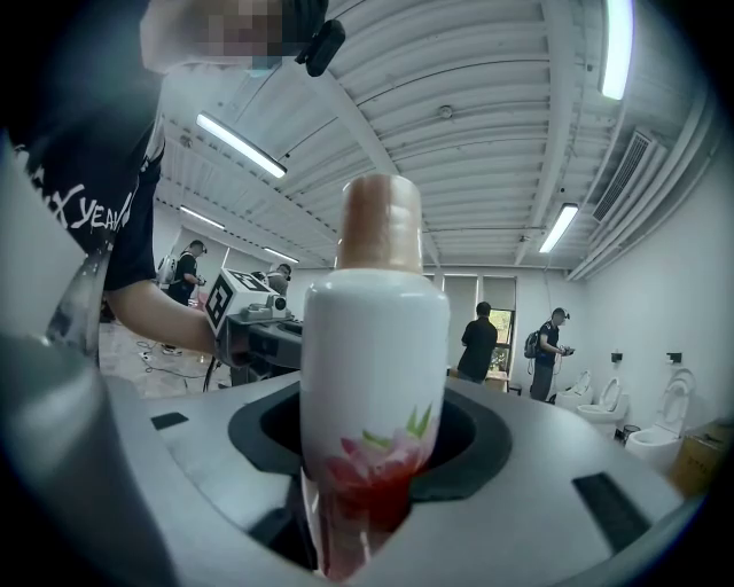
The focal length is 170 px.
**Could you estimate how far the spot at pixel (272, 234) is from the camera in m? A rough figure will do. Use a full sentence.**
The picture puts the spot at pixel (272, 234) at a depth of 4.8 m.

**From the camera, how far is the spot at pixel (438, 241) in m? A rough figure will do. Use a full sentence.**
From where the picture was taken, the spot at pixel (438, 241) is about 3.5 m away.

**Which would the camera see as farther away: the spot at pixel (491, 269) or the bottle at (374, 378)? Use a full sentence.**
Of the spot at pixel (491, 269) and the bottle at (374, 378), the one sitting further away is the spot at pixel (491, 269).

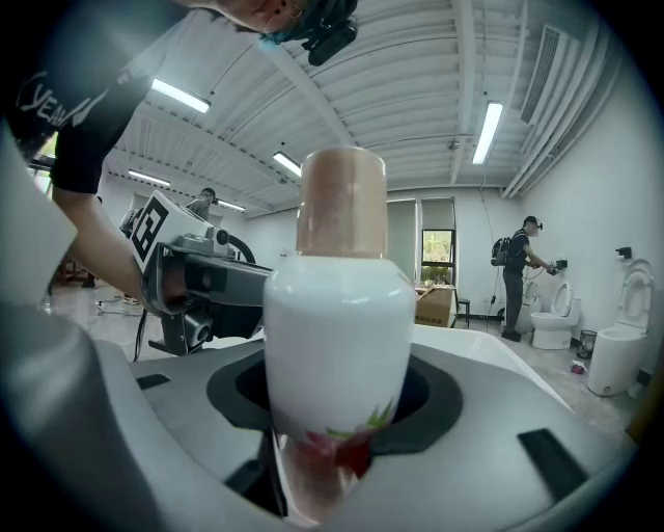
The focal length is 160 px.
**Could you estimate how far the spot at pixel (458, 151) is from the camera in m? A rough figure will do. Use a full sentence.**
The picture puts the spot at pixel (458, 151) at a depth of 1.8 m.

**From the camera, how far is the spot at pixel (418, 304) in m? A rough figure will do. Use a full sentence.**
From where the picture was taken, the spot at pixel (418, 304) is about 2.0 m away.

**Which would the camera see as farther away: the spot at pixel (259, 187) or the spot at pixel (435, 239)? Use a full sentence.**
Of the spot at pixel (259, 187) and the spot at pixel (435, 239), the one sitting further away is the spot at pixel (259, 187).

